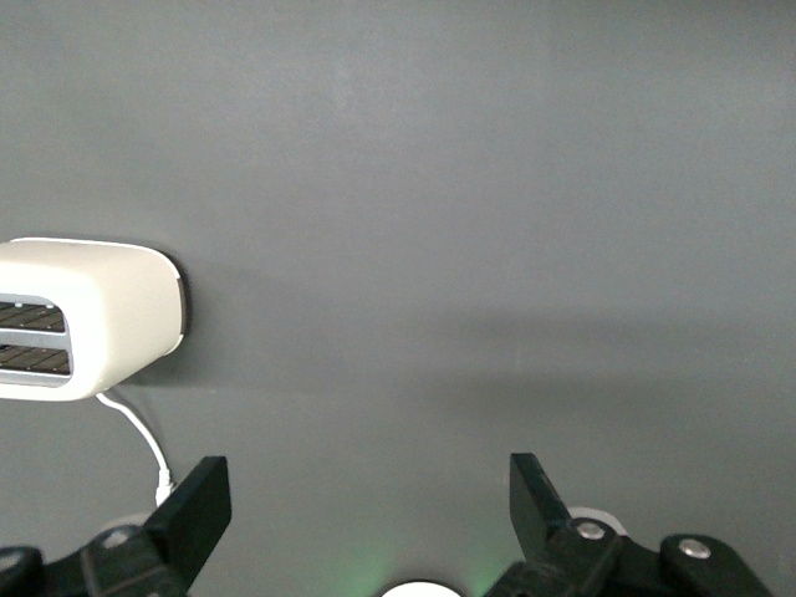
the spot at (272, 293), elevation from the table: 0.0 cm.
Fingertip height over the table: 40.2 cm.
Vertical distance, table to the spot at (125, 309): 12.6 cm.
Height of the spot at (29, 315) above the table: 12.5 cm.
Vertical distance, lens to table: 54.6 cm.
